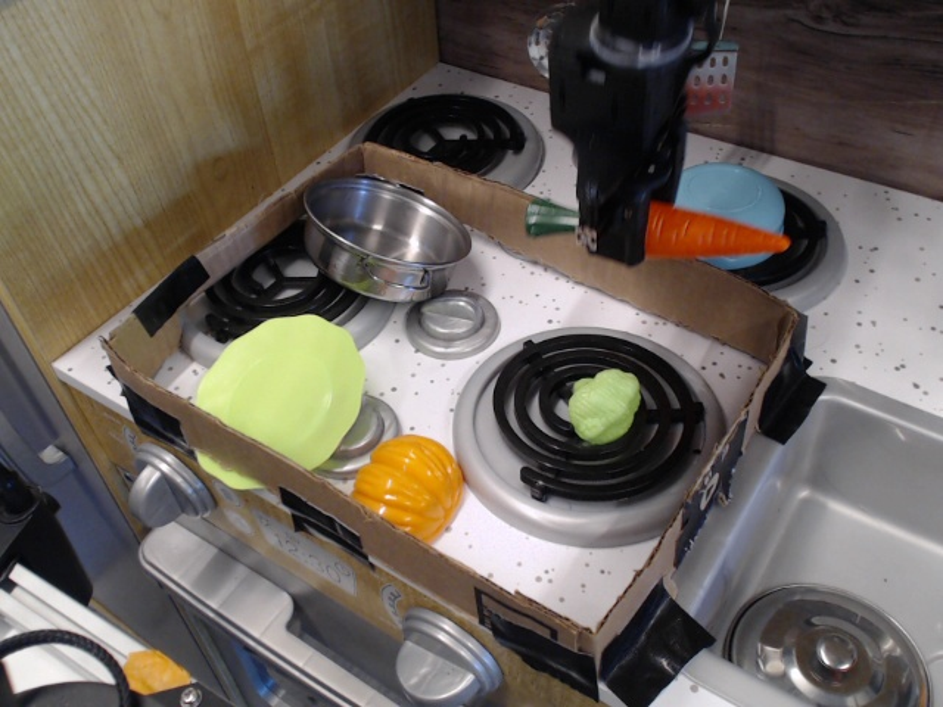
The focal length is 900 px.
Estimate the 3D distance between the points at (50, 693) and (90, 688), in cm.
1.2
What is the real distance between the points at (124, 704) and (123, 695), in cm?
0.3
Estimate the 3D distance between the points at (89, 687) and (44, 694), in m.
0.013
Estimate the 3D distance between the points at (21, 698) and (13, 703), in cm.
0.2
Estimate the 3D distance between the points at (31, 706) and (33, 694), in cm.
0.4
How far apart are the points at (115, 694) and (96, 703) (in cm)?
0.6
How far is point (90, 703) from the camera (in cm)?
27.0
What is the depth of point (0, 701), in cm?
19.1
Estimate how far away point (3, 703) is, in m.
0.192
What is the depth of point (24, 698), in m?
0.272
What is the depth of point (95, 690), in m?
0.273
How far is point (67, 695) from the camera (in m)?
0.272
